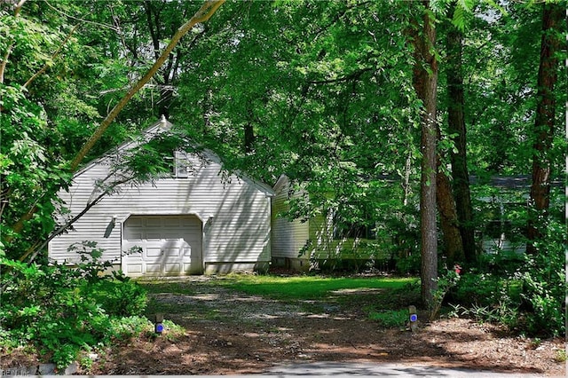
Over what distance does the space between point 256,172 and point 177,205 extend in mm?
7840

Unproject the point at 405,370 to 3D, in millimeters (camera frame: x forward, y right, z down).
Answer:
(6758, 1357, 2032)

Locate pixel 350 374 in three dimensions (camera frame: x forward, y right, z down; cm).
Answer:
(657, 72, 201)

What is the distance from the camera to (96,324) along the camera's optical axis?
756 centimetres

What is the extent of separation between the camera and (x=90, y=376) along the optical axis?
6684 mm

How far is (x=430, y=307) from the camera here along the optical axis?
392 inches

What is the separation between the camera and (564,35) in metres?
8.91

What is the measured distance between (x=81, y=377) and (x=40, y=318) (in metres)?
1.19

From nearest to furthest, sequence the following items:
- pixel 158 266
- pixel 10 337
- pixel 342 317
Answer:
pixel 10 337 → pixel 342 317 → pixel 158 266

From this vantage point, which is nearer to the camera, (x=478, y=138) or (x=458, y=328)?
(x=458, y=328)

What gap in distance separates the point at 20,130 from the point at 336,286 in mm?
10860

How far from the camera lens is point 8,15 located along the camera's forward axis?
7.17 meters

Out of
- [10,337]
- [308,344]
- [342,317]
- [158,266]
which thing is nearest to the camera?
[10,337]

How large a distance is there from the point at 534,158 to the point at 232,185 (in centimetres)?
1267

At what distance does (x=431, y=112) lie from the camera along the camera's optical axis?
9.89 metres

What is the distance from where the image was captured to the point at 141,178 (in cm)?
838

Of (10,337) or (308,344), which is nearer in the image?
(10,337)

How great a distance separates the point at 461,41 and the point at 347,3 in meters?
2.63

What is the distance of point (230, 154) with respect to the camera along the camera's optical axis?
13.0m

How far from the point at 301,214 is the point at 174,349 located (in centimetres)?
1188

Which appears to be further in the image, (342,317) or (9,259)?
(342,317)

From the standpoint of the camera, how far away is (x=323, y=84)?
11812mm

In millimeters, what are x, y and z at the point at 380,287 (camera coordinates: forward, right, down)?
(15258, 2435, 2502)
